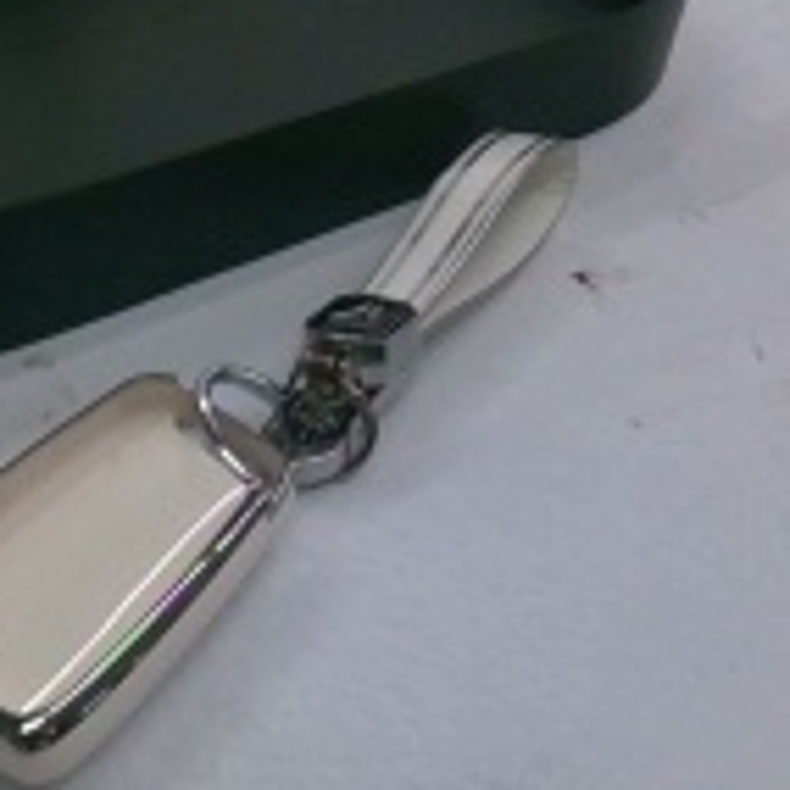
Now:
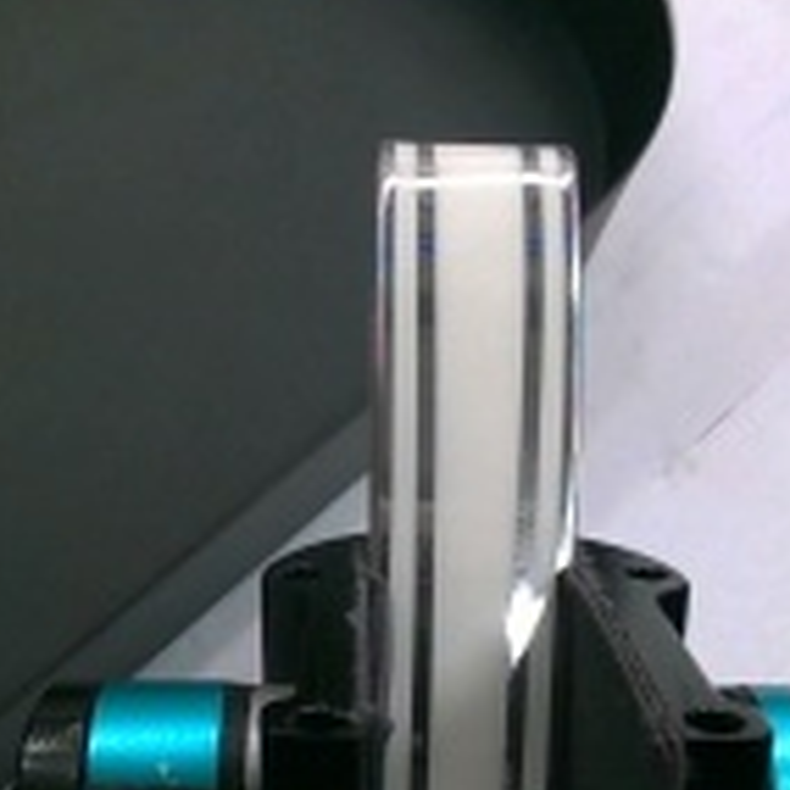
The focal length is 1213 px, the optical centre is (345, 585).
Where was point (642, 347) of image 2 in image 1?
[674, 155]
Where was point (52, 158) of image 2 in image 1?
[255, 22]
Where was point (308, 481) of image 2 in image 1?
[394, 136]
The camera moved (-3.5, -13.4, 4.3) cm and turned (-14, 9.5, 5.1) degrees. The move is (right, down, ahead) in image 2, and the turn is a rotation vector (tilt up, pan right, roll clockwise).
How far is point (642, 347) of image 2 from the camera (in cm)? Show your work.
Same point in image 1: (674, 155)
Lens distortion: small
Corrected for the turn = (674, 155) rotated by (14, -9.5, -5.1) degrees = (436, -221)
Disparity in y = -221 - 347 = -568 px
Pixels from centre = -221 - 585 = -806 px
Depth = (focal length * move down - pixels from centre * move ahead) / disparity = (1213 * (-13.4) - (-806) * 4.3) / (-568) = (-16254.2 - (-3465.8)) / (-568) = -12788.4 / (-568) = 22.5 cm
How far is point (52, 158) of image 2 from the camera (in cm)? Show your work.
Same point in image 1: (255, 22)
Lens distortion: small
Corrected for the turn = (255, 22) rotated by (14, -9.5, -5.1) degrees = (-61, -399)
Disparity in y = -399 - 158 = -557 px
Pixels from centre = -399 - 585 = -984 px
Depth = (focal length * move down - pixels from centre * move ahead) / disparity = (1213 * (-13.4) - (-984) * 4.3) / (-557) = (-16254.2 - (-4231.2)) / (-557) = -12023 / (-557) = 21.6 cm
